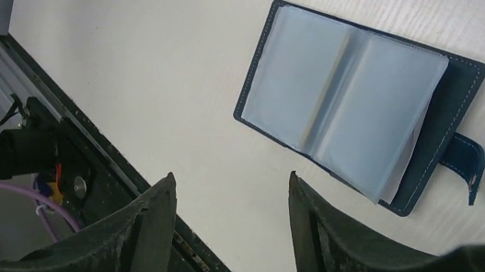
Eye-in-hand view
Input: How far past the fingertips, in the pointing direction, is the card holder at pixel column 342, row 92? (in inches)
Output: 4.0
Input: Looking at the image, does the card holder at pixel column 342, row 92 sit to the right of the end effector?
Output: Yes.
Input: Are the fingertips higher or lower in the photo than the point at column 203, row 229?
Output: Higher.
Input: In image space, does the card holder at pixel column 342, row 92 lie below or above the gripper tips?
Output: Above.
